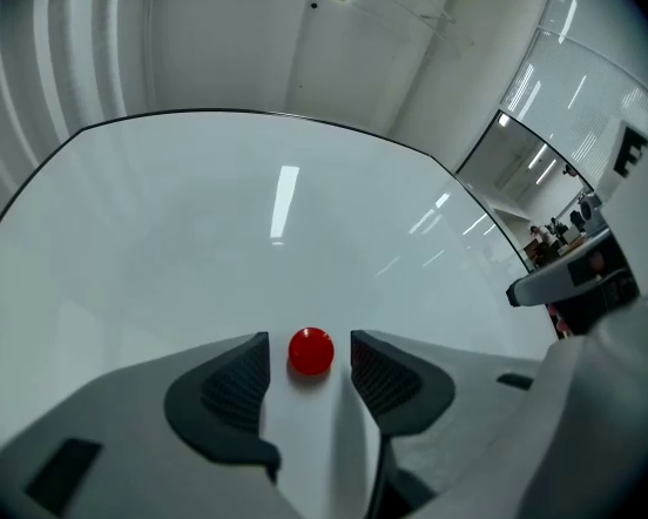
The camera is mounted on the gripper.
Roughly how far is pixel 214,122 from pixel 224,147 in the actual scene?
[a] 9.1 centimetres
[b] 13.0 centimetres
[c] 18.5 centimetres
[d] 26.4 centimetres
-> b
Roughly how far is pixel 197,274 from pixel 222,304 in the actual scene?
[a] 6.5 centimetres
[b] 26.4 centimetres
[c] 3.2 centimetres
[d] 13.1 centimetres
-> c
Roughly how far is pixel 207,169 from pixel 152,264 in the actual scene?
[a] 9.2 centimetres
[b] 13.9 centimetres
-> b
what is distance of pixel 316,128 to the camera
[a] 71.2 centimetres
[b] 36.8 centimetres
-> b
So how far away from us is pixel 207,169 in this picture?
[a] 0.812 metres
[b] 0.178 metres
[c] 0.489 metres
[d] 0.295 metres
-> b
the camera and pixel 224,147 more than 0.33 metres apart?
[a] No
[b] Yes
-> a
